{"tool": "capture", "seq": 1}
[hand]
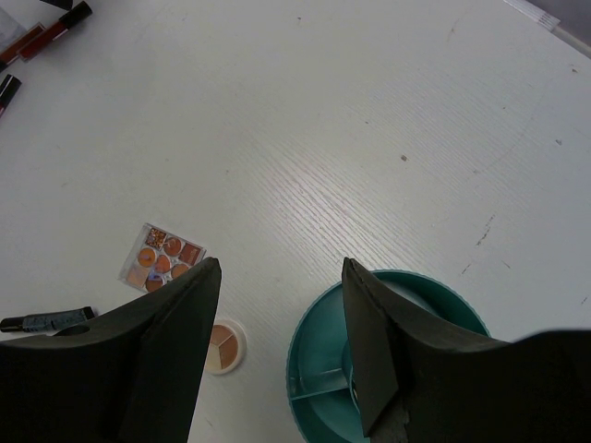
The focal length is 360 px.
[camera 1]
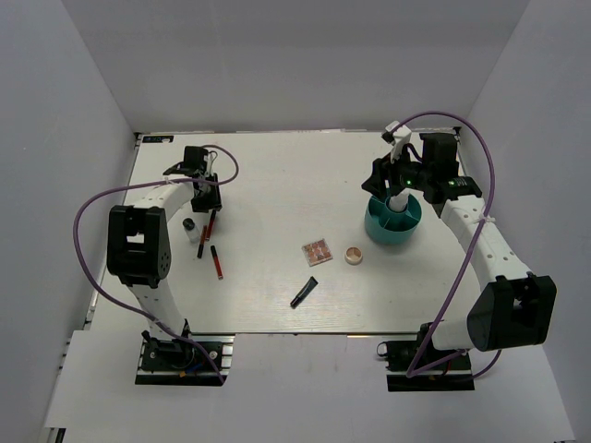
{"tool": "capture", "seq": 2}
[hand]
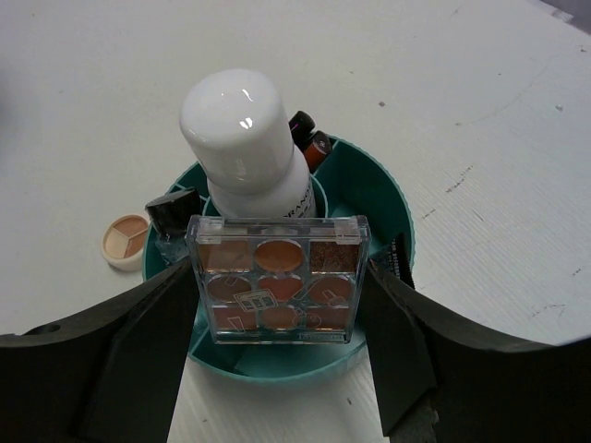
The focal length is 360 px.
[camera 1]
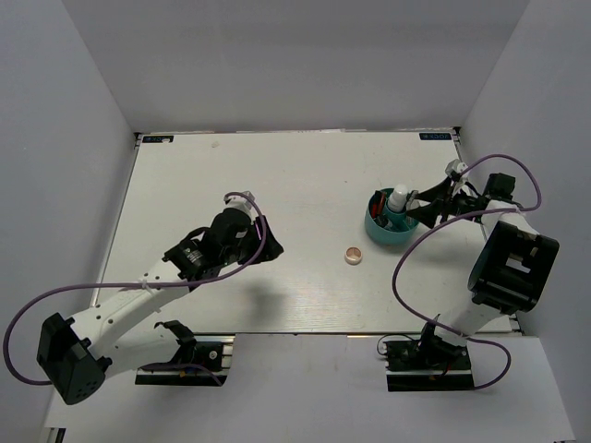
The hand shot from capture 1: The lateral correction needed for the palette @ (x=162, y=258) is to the left.
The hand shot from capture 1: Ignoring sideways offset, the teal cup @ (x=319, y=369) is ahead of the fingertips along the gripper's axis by 25 mm.
